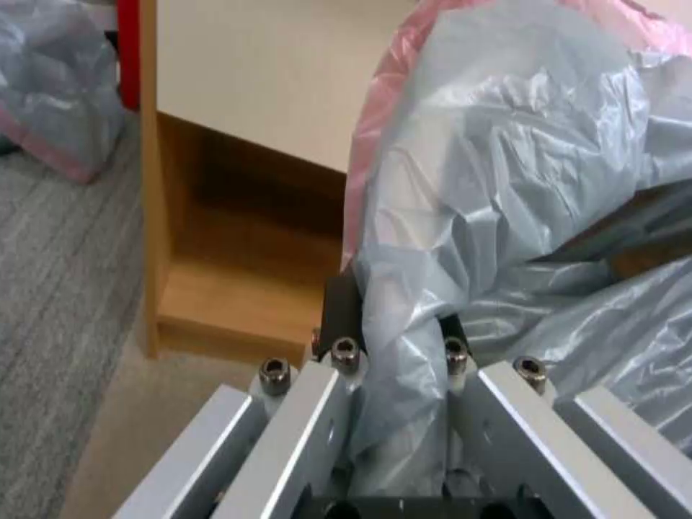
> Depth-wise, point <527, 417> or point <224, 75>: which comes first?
point <527, 417>
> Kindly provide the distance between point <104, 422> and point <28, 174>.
0.384 m
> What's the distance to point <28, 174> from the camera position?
0.575 m
